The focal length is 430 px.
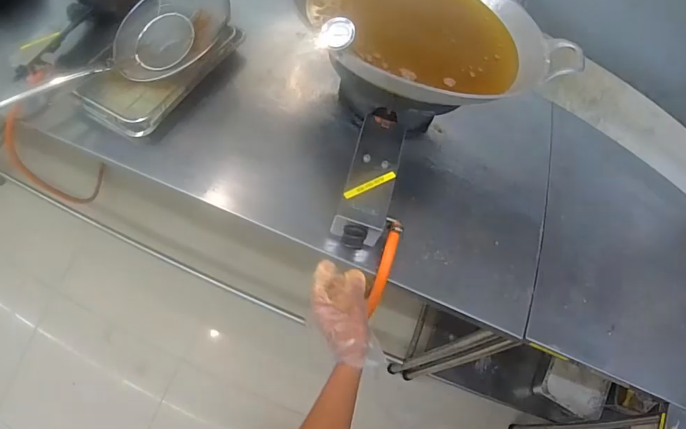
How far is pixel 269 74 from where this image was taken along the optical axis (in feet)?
3.17

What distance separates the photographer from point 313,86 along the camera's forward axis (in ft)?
3.16

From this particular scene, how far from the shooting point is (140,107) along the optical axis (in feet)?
2.72

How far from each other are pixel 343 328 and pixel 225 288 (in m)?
0.91

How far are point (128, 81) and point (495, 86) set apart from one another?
76.8cm

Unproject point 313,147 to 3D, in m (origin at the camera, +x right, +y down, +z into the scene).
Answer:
(-0.062, -0.142, 0.908)

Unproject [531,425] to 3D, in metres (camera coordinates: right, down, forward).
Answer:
(0.779, 0.815, 1.448)

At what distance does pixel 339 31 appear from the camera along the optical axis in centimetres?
58.7

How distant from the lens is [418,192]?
0.88 m

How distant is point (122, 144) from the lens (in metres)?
0.86

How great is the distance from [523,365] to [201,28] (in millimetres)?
1536

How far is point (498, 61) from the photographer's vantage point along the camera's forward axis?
0.76 meters

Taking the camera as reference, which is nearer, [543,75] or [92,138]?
[543,75]

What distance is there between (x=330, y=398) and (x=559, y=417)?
1320 millimetres

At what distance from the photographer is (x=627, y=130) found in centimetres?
125.4

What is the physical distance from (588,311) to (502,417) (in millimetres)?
878

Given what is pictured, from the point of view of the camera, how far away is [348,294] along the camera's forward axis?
65.6 centimetres

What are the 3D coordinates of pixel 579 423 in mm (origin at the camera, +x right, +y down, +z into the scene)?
(953, 782, 1346)

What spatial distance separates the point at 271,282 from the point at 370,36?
0.91m
